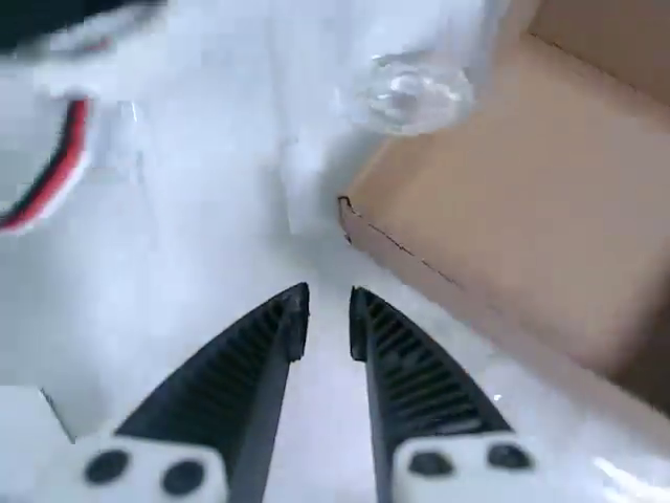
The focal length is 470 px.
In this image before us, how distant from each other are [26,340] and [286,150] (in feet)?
0.564

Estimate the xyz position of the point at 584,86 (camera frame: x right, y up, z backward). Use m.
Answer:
(0.140, 0.087, -0.264)

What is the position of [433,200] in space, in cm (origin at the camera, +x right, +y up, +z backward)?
(5.4, 2.3, -24.8)

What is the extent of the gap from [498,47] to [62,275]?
28.3 centimetres

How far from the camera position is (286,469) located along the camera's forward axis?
0.679 feet

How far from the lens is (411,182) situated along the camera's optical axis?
254 millimetres

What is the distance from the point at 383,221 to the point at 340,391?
3.45 inches

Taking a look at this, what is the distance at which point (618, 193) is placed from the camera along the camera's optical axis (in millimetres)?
236

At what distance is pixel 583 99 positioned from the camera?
260mm

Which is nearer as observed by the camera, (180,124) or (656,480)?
(656,480)

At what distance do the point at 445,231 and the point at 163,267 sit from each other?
0.491 feet

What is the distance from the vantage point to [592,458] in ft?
0.631

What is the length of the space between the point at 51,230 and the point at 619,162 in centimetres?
31.1

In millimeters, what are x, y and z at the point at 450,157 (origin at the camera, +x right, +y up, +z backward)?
(65, 47, -257)

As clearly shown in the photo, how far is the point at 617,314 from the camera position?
214 millimetres

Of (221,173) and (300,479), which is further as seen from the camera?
(221,173)

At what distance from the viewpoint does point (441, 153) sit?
0.259 metres

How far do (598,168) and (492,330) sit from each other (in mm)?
108

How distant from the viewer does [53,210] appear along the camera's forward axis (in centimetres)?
28.2

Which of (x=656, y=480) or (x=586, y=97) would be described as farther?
(x=586, y=97)

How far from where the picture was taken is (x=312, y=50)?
305 mm
